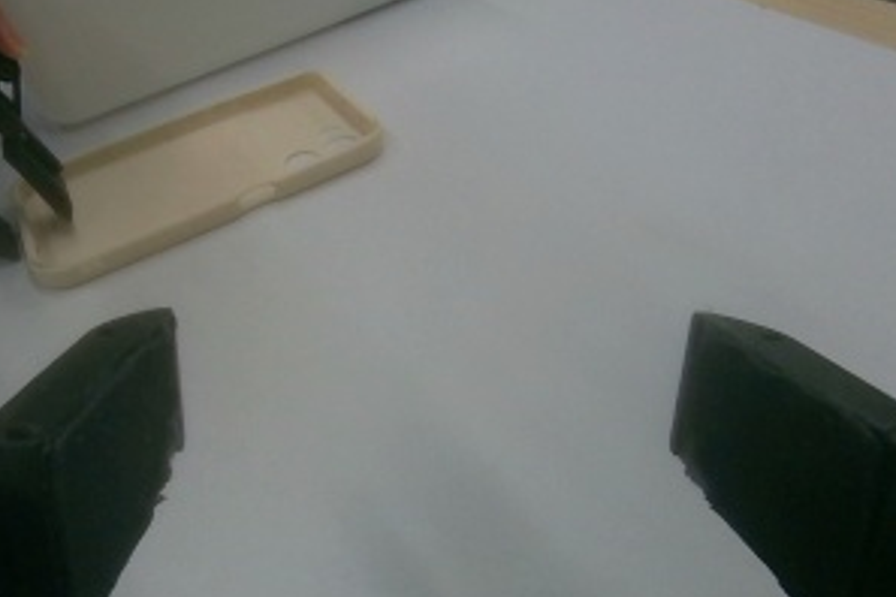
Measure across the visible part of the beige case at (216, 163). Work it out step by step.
Physical span ≈ 16.6 cm
Opposite edges: (22, 244), (354, 107)
Span in the image = √((354 - 22)² + (244 - 107)²) = 359 px
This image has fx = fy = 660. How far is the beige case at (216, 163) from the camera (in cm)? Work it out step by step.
Distance from the camera = focal length × physical span / span in the image = 660 × 16.6 / 359 = 30.5 cm
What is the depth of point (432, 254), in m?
0.262
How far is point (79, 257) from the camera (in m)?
0.278
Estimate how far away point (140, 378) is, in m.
0.082
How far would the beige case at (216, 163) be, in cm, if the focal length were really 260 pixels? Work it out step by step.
Distance from the camera = focal length × physical span / span in the image = 260 × 16.6 / 359 = 12.0 cm
